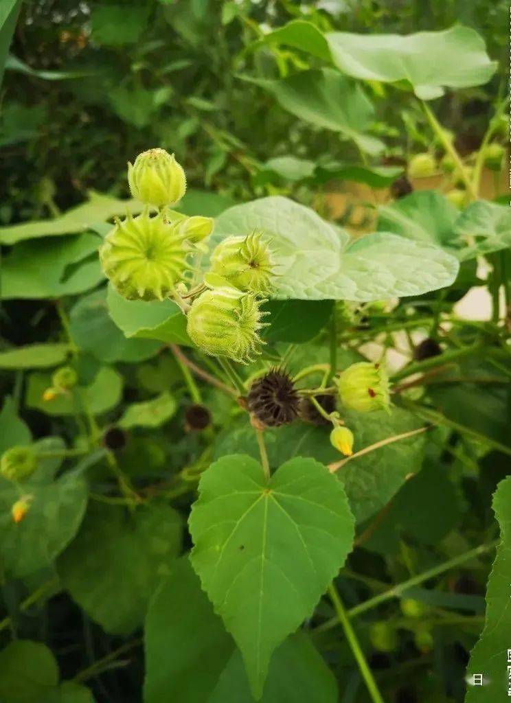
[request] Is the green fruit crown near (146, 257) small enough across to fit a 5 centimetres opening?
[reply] Yes
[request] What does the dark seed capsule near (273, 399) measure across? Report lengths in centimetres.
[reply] From the image, the width of the dark seed capsule near (273, 399) is estimated at 1.6 centimetres.
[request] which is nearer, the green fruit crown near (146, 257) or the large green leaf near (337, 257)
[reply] Looking at the green fruit crown near (146, 257) and the large green leaf near (337, 257), what sits nearer the lens is the green fruit crown.
